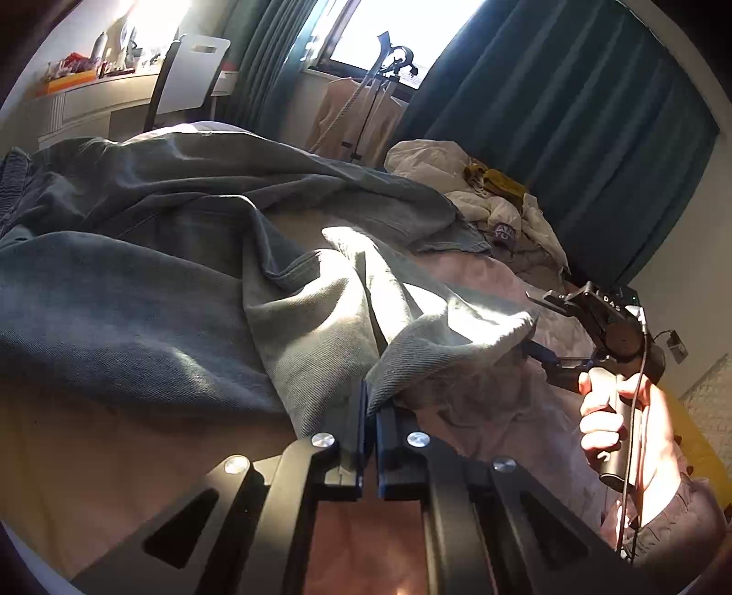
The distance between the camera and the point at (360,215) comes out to 15.5 in.
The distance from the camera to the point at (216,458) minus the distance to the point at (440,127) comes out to -38.1 in.
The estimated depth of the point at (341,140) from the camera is 46.2 in.
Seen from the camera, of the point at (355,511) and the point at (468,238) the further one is the point at (468,238).
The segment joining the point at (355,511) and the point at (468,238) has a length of 20.1 in.
